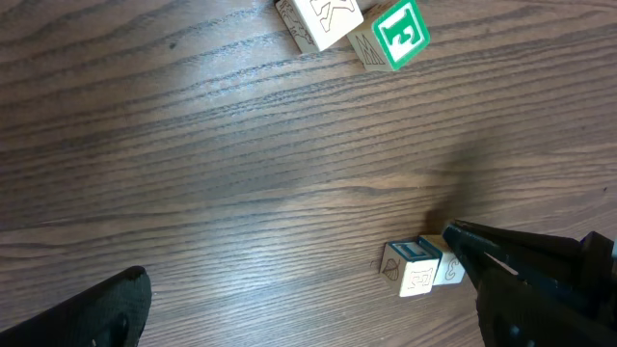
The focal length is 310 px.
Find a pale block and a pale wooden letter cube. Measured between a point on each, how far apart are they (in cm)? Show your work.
Pale block: at (450, 271), depth ≈ 24.6 cm
Pale wooden letter cube: at (410, 263), depth ≈ 22.7 cm
Offset in the image plane ≈ 4.0 cm
Depth offset = 24.6 − 22.7 = 1.9 cm
Total distance = √(offset in the image plane² + depth offset²) = √(4.0² + 1.9²) = 4.4 cm
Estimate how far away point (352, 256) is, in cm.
24.5
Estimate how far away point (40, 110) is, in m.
0.148
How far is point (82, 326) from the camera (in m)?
0.064
